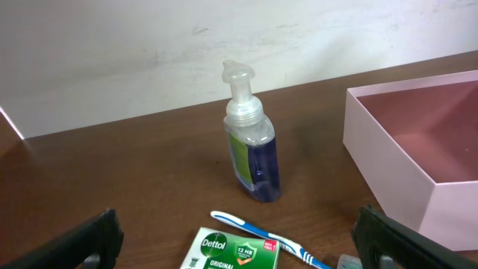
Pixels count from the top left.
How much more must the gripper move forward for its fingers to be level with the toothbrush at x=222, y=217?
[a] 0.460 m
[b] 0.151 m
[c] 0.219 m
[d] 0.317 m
b
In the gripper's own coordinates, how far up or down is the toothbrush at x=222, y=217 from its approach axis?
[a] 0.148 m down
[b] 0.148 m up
a
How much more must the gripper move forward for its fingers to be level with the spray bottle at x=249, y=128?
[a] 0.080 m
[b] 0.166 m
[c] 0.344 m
b
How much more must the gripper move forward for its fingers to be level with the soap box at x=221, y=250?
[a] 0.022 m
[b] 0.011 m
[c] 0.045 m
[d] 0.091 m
d
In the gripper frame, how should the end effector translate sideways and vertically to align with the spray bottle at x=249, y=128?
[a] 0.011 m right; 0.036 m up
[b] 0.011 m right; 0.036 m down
b
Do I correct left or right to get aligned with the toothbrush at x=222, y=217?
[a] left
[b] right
a
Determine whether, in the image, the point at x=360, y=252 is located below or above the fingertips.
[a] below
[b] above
a
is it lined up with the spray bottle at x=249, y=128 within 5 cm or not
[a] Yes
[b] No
a
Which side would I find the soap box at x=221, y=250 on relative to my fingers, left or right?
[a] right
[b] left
b
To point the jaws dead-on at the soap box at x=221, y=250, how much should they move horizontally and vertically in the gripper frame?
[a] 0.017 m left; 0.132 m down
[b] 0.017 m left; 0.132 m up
a
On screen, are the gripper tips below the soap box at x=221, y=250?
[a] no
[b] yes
a
